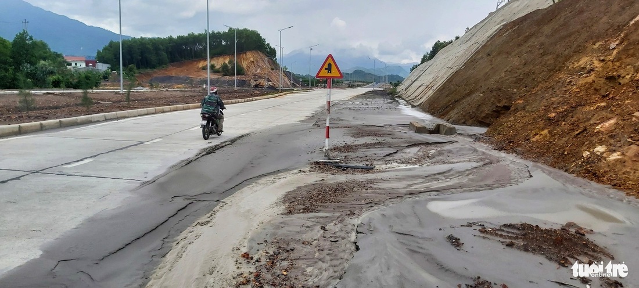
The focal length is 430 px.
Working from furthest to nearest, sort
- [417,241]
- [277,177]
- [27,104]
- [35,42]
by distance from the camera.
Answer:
[35,42]
[27,104]
[277,177]
[417,241]

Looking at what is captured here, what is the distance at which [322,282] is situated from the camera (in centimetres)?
364

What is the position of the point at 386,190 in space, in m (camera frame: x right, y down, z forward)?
(1.04, 0.72, 6.72)

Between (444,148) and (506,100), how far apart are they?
500 cm

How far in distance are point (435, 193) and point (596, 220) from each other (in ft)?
6.75

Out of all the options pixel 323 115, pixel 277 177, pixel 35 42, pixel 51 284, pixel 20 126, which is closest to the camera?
pixel 51 284

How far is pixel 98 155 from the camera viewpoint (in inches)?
368

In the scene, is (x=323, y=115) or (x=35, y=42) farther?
(x=35, y=42)

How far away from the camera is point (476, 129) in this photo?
14.2 meters

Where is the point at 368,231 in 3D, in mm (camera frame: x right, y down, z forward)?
(538, 958, 4695)

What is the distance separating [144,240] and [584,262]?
4524mm

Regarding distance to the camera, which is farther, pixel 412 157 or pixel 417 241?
pixel 412 157

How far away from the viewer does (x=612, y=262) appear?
4000mm

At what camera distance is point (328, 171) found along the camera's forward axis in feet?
27.5

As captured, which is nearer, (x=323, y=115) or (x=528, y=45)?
(x=528, y=45)

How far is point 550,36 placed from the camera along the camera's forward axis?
16.8 metres

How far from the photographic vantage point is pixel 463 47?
36812 millimetres

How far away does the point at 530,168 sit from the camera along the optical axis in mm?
7938

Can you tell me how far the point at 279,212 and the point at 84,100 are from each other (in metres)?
16.9

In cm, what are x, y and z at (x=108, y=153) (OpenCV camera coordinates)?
(-472, 21, 958)

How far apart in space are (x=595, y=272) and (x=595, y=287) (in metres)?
0.30

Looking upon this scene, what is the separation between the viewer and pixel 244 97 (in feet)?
131

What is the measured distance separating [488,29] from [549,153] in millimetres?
30613
